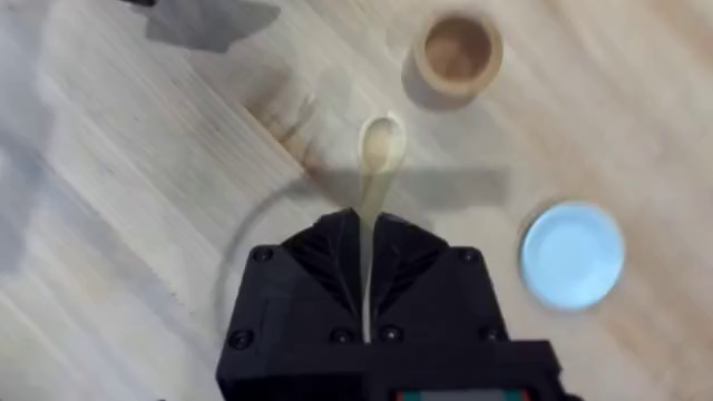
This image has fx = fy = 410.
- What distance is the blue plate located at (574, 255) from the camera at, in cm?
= 32.1
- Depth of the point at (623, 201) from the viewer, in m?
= 0.326
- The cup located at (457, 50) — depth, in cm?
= 29.2
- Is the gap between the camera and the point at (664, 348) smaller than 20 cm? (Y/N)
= N
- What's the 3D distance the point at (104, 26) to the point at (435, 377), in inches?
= 13.7
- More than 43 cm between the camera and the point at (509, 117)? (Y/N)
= N
